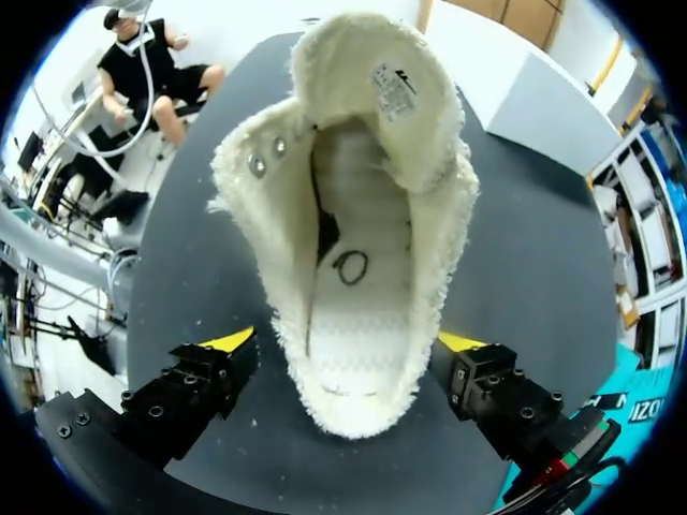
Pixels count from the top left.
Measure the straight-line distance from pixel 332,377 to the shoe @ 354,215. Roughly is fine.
About 11 cm.
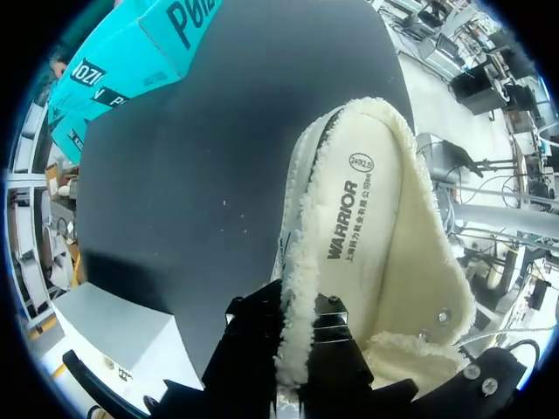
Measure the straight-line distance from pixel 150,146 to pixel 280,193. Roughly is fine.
About 22 cm.
